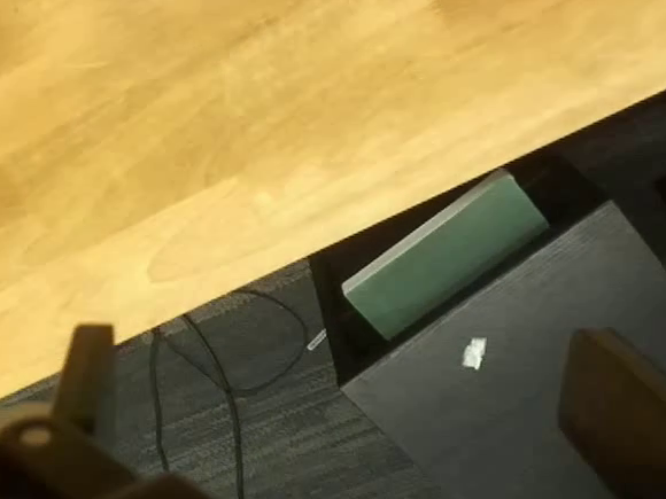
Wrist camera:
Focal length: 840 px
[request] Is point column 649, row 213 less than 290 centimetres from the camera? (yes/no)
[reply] Yes.
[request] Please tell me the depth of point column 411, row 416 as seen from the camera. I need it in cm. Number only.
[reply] 93.3
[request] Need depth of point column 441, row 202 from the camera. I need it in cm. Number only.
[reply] 97.3
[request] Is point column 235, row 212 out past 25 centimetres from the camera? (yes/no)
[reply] Yes.
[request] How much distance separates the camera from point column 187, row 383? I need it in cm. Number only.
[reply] 140.7
